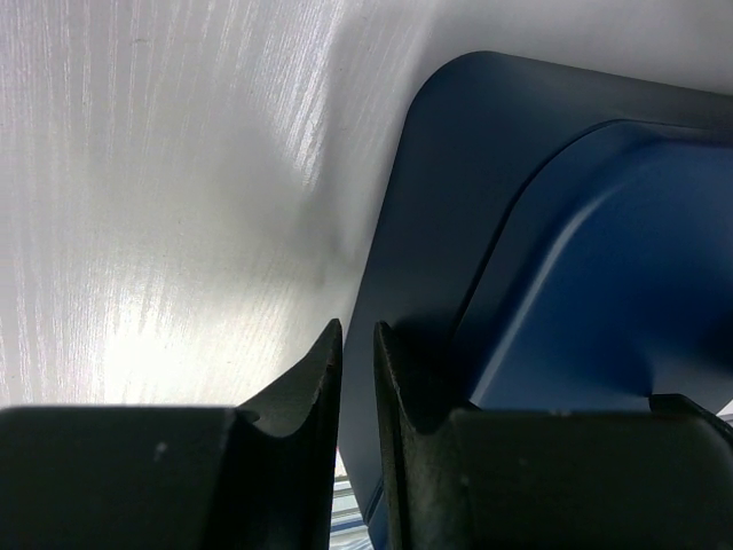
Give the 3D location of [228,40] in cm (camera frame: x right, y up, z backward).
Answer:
(-3.2, 5.4, -10.1)

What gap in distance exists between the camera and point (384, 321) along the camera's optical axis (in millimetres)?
152

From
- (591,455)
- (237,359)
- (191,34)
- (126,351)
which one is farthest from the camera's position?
(237,359)

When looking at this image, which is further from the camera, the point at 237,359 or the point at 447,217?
the point at 237,359

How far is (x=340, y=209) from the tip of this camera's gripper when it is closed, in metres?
0.041

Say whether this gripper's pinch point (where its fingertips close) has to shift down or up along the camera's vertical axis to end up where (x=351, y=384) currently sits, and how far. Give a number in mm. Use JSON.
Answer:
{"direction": "down", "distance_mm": 24}

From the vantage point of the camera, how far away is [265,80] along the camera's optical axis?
110 millimetres

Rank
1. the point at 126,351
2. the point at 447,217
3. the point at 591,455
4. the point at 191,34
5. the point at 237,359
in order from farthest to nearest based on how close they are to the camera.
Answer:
the point at 237,359 → the point at 126,351 → the point at 447,217 → the point at 191,34 → the point at 591,455

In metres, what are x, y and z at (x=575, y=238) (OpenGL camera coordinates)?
(0.045, 0.008, -0.096)

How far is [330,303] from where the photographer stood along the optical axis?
16.8 cm

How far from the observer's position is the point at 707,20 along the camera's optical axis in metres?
0.147

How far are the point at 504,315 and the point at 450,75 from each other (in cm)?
6.6

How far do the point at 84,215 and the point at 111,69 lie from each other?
0.038m

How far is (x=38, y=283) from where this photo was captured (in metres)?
0.121

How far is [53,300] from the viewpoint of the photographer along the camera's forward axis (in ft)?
0.413

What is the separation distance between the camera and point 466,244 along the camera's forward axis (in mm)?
115

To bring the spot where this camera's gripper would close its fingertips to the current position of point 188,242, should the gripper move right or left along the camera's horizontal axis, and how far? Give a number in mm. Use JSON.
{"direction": "left", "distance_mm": 49}

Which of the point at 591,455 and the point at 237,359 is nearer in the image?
the point at 591,455

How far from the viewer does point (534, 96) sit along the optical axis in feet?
0.357

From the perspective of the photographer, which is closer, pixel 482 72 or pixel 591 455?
pixel 591 455

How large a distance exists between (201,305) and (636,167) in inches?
4.98

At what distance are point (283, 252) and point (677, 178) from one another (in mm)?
107

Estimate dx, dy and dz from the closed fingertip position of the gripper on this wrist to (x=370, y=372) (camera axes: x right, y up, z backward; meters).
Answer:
(0.004, -0.016, -0.014)

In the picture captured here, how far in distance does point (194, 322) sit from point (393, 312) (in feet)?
0.218

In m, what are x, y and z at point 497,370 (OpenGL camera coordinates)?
(0.033, -0.023, -0.113)

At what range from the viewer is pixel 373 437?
0.539ft

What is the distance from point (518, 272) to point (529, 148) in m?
0.028
